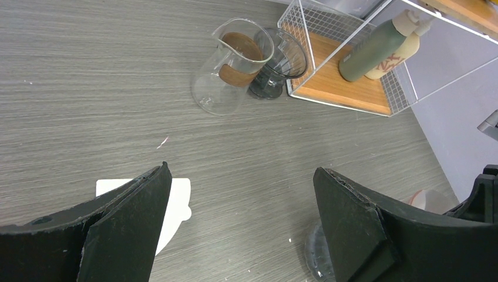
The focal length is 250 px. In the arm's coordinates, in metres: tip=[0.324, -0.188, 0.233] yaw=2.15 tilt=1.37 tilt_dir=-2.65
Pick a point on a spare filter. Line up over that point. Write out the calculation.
Spare filter: pixel (176, 205)
Going straight down, the gripper lands at: (174, 226)
Gap right in the image ~ -0.001 m
Gap up in the image ~ 0.026 m
Image right, in the arm's axes = (cos(yaw), sin(yaw)) = (cos(2.15), sin(2.15)) = (-0.547, 0.837)
Image up, in the arm's axes = (-sin(yaw), cos(yaw)) = (-0.837, -0.547)
Move = gap right * image right + gap up * image up = -0.001 * (-0.547, 0.837) + 0.026 * (-0.837, -0.547) = (-0.021, -0.015) m
Target = tip + move = (0.324, -0.188) + (-0.021, -0.015) = (0.303, -0.203) m
Distance to move = sqrt((-0.021)**2 + (-0.015)**2) = 0.026 m
Lined up before the move (within 0.02 m)? 0.026 >= 0.02, so no
